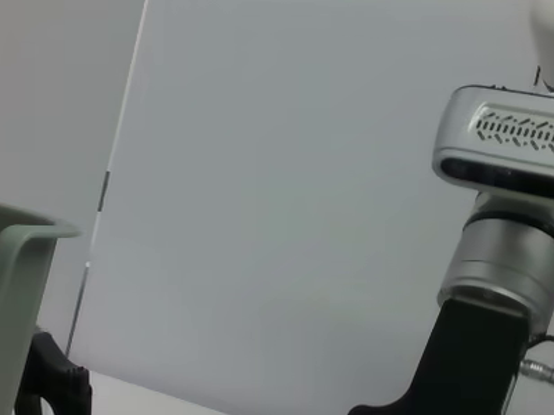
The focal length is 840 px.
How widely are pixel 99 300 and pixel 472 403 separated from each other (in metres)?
0.540

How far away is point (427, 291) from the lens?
806 millimetres

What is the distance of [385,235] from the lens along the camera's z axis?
817mm

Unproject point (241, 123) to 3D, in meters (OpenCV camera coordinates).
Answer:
(-0.036, -0.085, 0.854)

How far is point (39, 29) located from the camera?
2.314 ft

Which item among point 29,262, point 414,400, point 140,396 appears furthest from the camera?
point 140,396

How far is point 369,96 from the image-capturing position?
0.827 meters

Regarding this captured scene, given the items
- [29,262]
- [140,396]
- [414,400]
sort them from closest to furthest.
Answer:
1. [29,262]
2. [414,400]
3. [140,396]

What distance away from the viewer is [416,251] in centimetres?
81.0

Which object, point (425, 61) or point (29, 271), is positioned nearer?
point (29, 271)

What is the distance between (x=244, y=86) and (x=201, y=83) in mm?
46

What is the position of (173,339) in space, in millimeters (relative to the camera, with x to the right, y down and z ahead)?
(-106, 136, 858)

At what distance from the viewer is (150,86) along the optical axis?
877 millimetres

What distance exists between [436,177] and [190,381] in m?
0.318

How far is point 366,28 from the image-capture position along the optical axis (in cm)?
83.1

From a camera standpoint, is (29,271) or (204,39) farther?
(204,39)

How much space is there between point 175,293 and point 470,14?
39.6 centimetres

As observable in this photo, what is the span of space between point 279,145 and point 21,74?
10.44 inches

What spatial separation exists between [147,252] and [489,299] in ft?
1.623

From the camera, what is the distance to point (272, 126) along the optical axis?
846mm

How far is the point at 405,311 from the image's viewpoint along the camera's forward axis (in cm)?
80.9

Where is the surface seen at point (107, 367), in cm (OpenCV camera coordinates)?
(-17.7, 16.8, 87.3)

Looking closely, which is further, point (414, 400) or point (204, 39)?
point (204, 39)
